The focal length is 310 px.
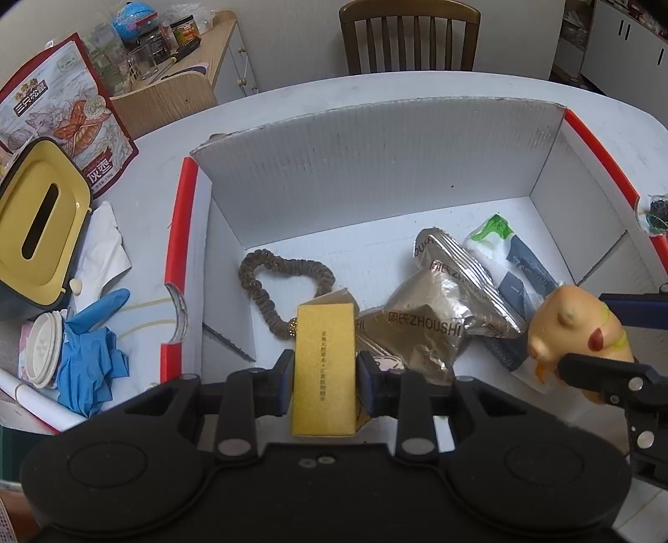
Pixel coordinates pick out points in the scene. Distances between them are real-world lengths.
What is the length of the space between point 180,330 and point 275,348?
9.7 cm

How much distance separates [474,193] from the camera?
237 millimetres

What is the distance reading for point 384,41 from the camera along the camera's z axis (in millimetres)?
744

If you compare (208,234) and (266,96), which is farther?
(266,96)

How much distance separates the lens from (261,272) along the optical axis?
0.242 metres

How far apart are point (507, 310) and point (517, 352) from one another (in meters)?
0.030

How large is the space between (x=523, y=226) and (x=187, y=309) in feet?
0.871

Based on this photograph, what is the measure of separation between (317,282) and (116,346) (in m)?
0.194

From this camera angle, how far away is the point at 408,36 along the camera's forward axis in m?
0.733

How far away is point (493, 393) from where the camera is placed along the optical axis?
0.266 ft

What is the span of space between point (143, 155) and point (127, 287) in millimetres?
228

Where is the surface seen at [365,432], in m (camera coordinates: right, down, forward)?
(0.024, 0.094, 0.182)

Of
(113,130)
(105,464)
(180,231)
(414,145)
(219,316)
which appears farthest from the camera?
(113,130)

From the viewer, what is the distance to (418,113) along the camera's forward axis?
0.169 meters

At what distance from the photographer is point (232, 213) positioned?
217 millimetres

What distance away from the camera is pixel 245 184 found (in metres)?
0.197

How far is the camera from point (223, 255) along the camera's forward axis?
0.199 metres

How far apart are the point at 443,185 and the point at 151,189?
0.322 meters

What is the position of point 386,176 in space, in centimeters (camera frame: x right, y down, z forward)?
(4.2, -7.8, 21.2)

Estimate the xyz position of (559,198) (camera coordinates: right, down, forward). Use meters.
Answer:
(0.193, -0.073, 0.200)

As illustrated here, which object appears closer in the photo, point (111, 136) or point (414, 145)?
point (414, 145)

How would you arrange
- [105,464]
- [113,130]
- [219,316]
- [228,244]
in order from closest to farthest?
[105,464] < [219,316] < [228,244] < [113,130]

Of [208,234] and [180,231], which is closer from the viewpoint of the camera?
[180,231]
